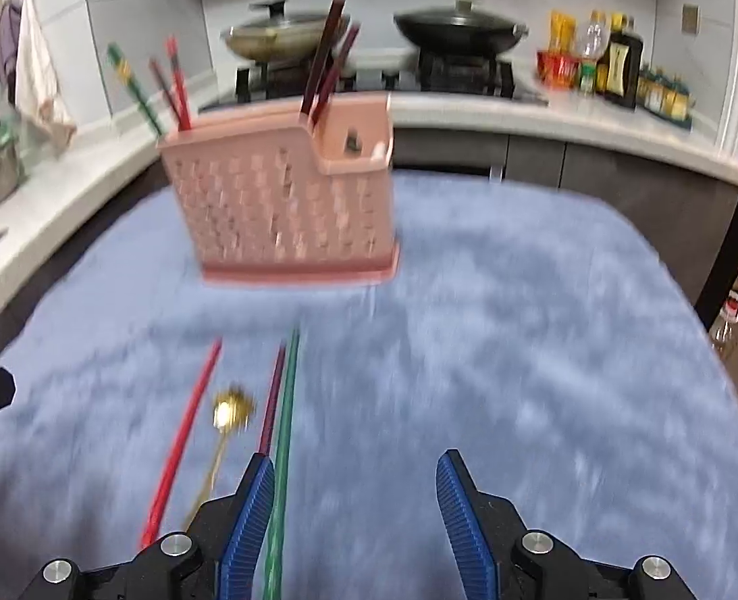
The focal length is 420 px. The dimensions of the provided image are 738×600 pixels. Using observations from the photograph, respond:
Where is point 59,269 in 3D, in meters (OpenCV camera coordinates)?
(-0.438, -0.060, 0.480)

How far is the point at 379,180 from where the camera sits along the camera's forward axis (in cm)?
30.1

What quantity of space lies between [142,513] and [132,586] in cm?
18.2

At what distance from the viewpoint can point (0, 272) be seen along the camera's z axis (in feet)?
1.193

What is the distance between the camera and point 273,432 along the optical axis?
0.239 meters

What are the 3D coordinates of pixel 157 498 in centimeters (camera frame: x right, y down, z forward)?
(-12.3, 11.1, 19.9)

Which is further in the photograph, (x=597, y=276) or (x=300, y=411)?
(x=597, y=276)

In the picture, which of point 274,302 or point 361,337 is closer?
point 361,337

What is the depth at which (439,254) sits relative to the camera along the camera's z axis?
0.373m

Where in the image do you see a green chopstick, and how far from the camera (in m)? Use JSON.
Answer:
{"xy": [283, 447], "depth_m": 0.230}

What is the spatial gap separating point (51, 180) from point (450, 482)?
887mm

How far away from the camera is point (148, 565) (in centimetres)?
5.9

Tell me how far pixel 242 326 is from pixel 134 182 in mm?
530

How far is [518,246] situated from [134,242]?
43.9 centimetres

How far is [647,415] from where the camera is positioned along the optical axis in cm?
22.1

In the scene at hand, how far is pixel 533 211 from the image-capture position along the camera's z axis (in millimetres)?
448

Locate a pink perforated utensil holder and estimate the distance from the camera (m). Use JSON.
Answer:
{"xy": [285, 211], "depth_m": 0.318}

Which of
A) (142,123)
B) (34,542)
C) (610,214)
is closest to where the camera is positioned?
(34,542)

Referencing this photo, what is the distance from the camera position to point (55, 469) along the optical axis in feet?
0.698

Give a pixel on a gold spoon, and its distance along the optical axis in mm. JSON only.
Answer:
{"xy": [226, 420], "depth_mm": 238}

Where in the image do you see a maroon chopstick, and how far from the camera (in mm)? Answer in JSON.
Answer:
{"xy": [273, 393], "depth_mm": 262}

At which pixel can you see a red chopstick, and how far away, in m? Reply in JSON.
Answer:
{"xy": [188, 427], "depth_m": 0.242}
